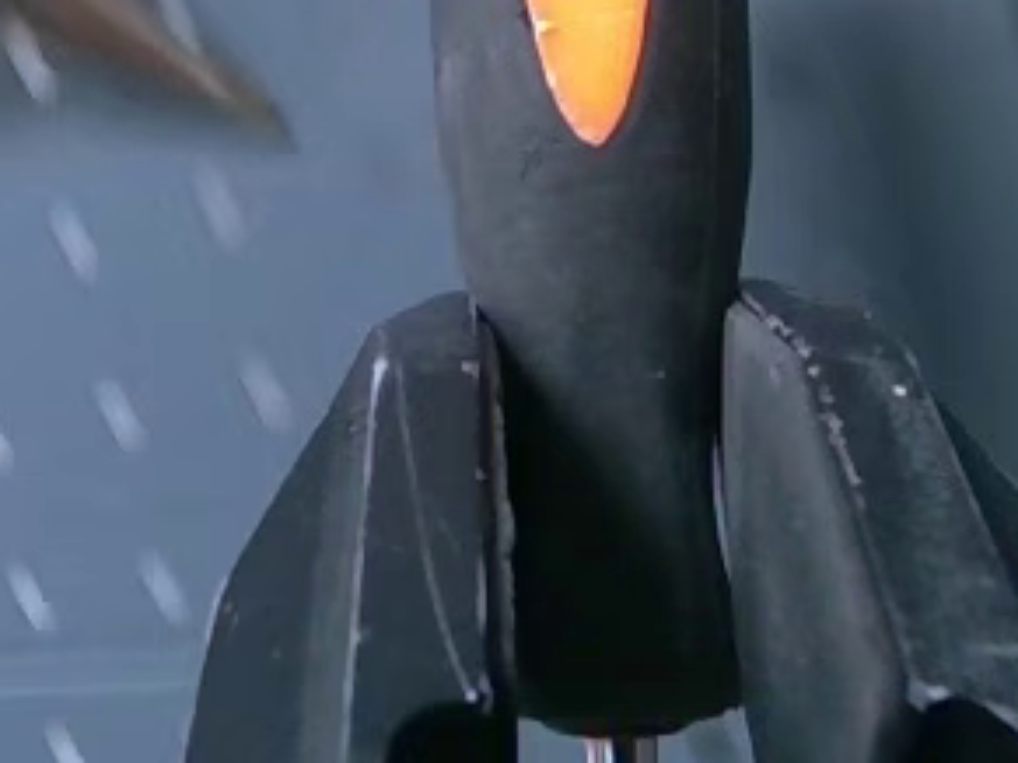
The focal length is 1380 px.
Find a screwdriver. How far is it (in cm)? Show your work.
Location: (582, 75)
Edge pixels: (466, 286), (735, 272)
Size in pixels = √((735 - 466)² + (286 - 272)²) = 269 px
Actual size ≈ 1.8 cm
Depth = focal length · actual size / size in pixels = 1380 · 1.8 / 269 = 9.2 cm
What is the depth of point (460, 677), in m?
0.063
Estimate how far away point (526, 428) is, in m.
0.090
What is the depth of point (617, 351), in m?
0.089
